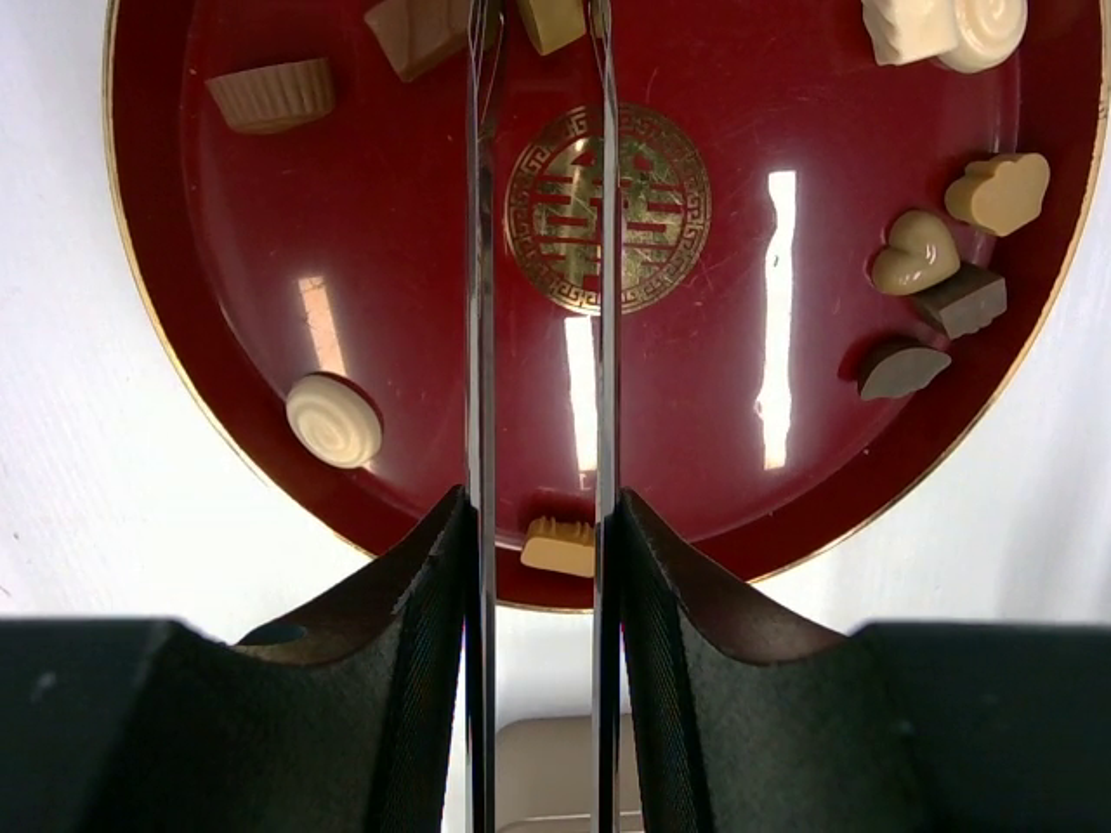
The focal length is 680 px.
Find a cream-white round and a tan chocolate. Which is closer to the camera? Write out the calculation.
Cream-white round: at (334, 420), depth ≈ 24.4 cm
Tan chocolate: at (997, 198), depth ≈ 21.9 cm
Depths: 21.9 < 24.4
Answer: tan chocolate
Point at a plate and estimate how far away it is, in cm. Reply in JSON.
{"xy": [295, 252], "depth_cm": 23.2}
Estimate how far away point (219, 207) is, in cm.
22.5
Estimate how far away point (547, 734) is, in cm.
32.1
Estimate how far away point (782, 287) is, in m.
0.243
